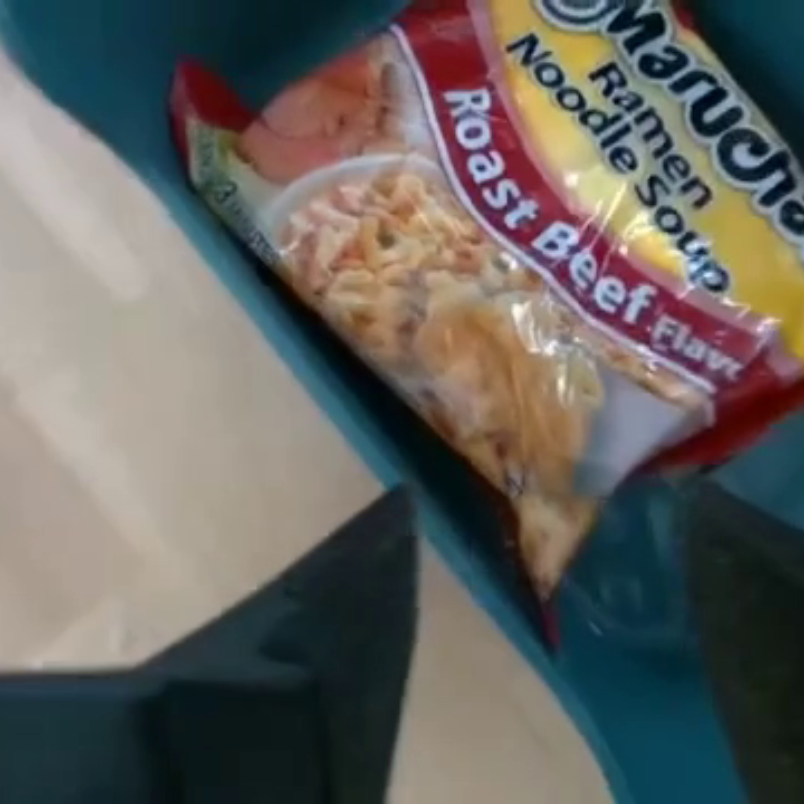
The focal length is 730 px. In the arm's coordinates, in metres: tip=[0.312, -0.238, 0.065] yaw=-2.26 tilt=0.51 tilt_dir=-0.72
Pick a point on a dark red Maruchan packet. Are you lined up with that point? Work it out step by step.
Dark red Maruchan packet: pixel (584, 246)
Spot straight below the gripper: (524, 525)
Gap right in the image ≈ 0.011 m
Gap up in the image ≈ 0.053 m
Image right, in the arm's axes = (cos(yaw), sin(yaw)) = (cos(-2.26), sin(-2.26)) = (-0.636, -0.772)
Image up, in the arm's axes = (-sin(yaw), cos(yaw)) = (0.772, -0.636)
Move = gap right × image right + gap up × image up = 0.011 × (-0.636, -0.772) + 0.053 × (0.772, -0.636) = (0.034, -0.042) m
Target = tip + move = (0.312, -0.238) + (0.034, -0.042) = (0.346, -0.280) m
Length of the move = √(0.034² + (-0.042)²) = 0.054 m
Lined up (within 0.02 m)? 0.054 ≥ 0.02, so no
